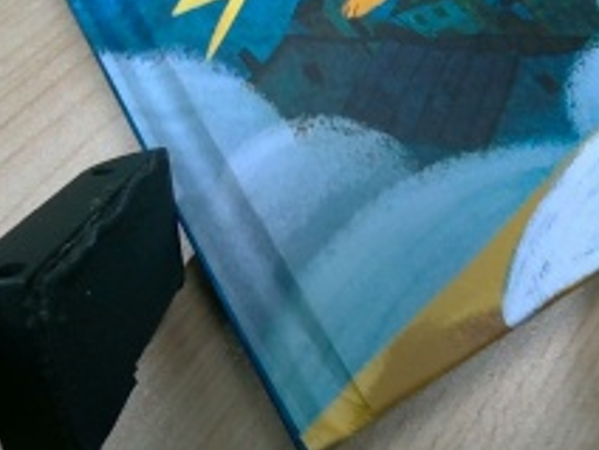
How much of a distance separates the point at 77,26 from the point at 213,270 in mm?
63

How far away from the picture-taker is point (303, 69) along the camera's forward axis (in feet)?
0.348

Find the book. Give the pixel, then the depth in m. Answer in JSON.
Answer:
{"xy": [405, 134], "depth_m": 0.099}

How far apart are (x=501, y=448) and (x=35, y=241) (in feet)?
0.227

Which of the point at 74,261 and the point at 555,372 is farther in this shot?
the point at 555,372

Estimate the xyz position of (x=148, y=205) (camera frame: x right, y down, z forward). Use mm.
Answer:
(-20, -3, 85)

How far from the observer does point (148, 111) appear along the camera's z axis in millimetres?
106

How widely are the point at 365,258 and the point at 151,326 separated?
3.1cm

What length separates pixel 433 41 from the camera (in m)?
0.106

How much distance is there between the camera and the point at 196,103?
10.6 centimetres

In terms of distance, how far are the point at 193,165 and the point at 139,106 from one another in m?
0.015

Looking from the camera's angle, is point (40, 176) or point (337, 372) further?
point (40, 176)

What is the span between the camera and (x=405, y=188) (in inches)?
3.78

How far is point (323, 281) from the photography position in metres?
0.092

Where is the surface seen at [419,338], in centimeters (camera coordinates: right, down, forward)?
(1.7, 1.6, 8.7)

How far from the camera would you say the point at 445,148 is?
0.098 m

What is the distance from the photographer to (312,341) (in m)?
0.089

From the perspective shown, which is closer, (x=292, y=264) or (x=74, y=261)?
(x=74, y=261)
